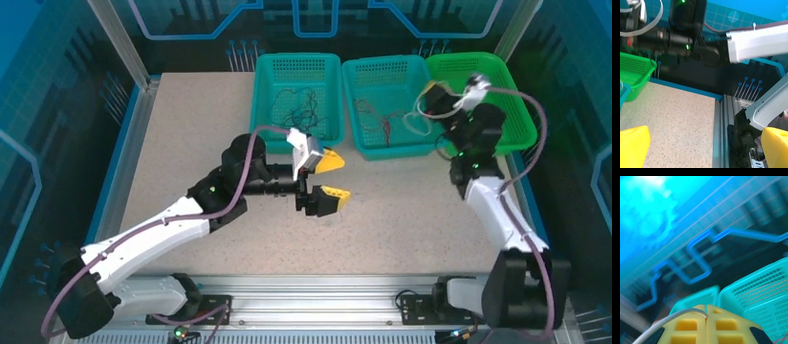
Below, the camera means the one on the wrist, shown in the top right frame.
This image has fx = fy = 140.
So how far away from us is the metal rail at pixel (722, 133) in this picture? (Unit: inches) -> 20.8 in
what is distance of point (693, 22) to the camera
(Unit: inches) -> 10.3 in
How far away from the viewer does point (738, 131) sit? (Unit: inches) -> 15.5 in
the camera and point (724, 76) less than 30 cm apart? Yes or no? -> no
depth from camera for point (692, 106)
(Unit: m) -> 0.603 m
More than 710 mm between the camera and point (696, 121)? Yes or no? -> no
